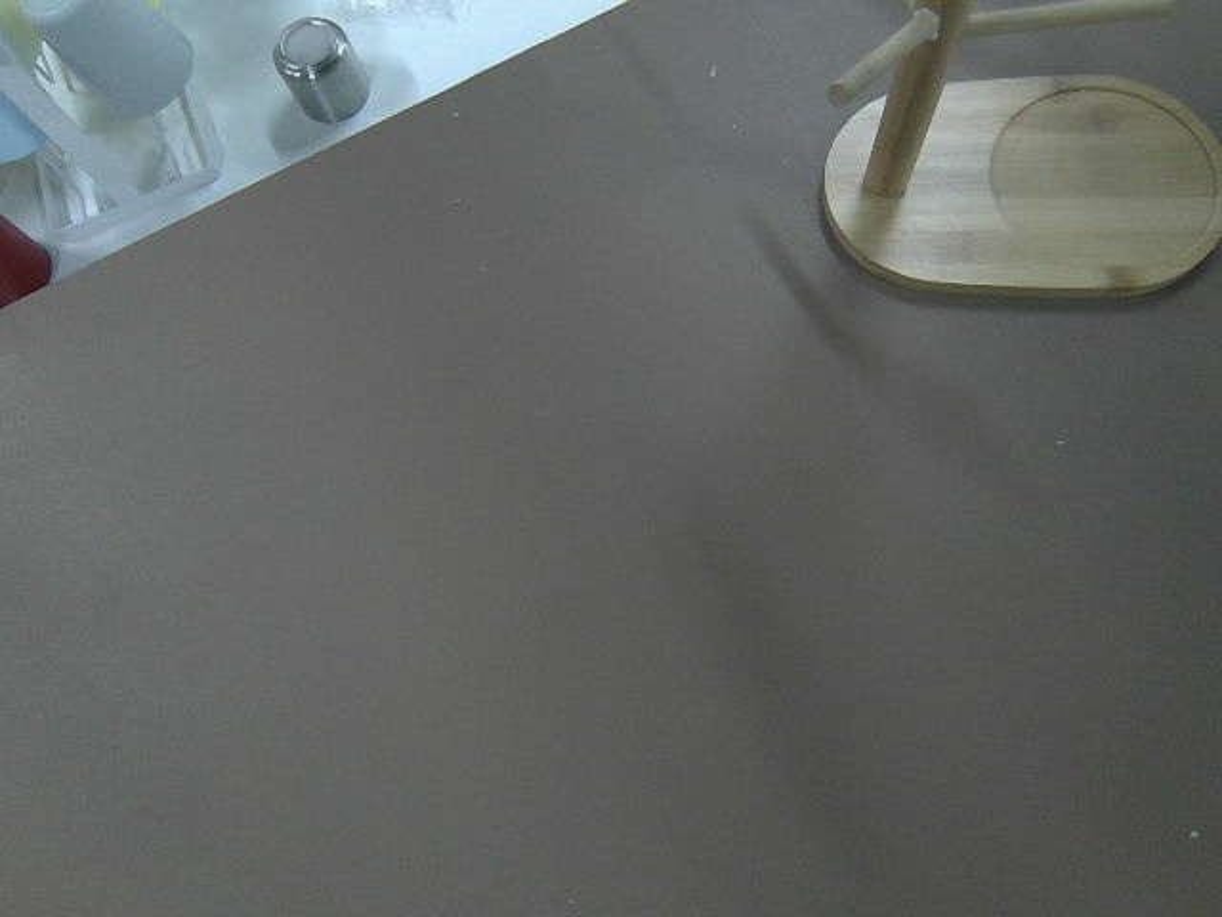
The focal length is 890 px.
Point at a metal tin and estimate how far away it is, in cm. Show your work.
Pixel: (319, 65)
Edge pixels: (287, 87), (356, 53)
Apparent span = √((356 - 287)² + (87 - 53)²) = 77 px
Actual span ≈ 5.6 cm
Distance from the camera = focal length × actual span / apparent span = 890 × 5.6 / 77 = 64.7 cm
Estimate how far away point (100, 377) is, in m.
0.520
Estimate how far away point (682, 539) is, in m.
0.458
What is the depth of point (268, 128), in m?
0.686
